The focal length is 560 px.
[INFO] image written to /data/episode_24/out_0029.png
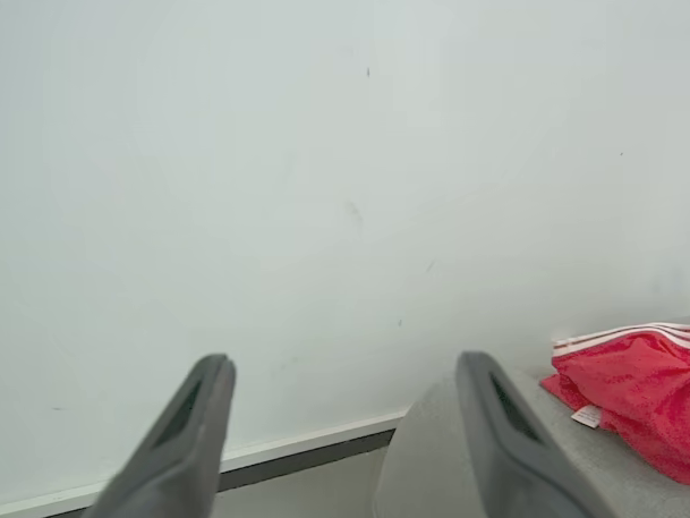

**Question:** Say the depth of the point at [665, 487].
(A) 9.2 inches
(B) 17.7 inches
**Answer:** B

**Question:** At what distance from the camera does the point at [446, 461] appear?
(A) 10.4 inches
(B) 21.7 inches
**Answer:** B

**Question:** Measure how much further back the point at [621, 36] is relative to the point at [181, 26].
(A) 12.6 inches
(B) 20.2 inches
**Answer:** A

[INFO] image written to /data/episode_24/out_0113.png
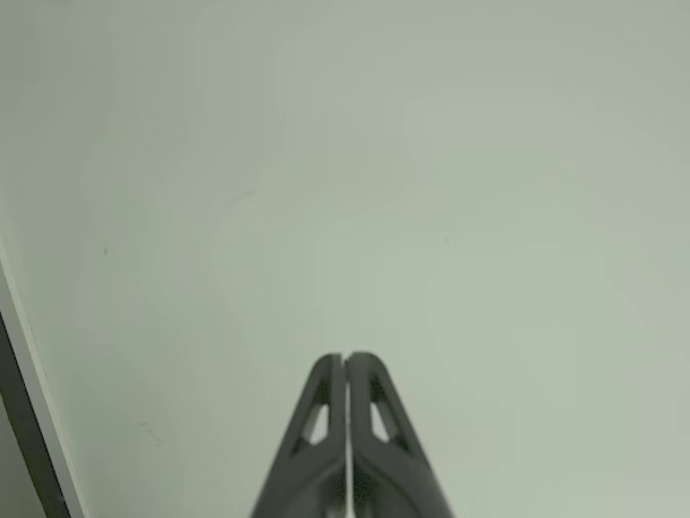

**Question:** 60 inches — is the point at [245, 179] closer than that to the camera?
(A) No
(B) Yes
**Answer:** B

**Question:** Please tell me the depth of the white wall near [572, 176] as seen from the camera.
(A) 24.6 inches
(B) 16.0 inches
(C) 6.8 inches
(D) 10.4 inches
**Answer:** A

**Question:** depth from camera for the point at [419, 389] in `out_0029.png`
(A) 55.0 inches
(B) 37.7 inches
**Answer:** B

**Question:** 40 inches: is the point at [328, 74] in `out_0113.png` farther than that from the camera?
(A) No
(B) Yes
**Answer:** A

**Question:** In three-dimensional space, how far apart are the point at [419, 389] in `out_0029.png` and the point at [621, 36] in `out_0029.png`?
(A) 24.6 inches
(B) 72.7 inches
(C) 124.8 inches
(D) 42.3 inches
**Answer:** A

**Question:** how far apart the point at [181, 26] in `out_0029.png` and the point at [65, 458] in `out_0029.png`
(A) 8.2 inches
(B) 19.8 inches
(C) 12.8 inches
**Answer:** B

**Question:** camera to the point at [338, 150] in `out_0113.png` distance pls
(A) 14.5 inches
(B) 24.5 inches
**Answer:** B

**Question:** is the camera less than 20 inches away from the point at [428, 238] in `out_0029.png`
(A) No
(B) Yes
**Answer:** A

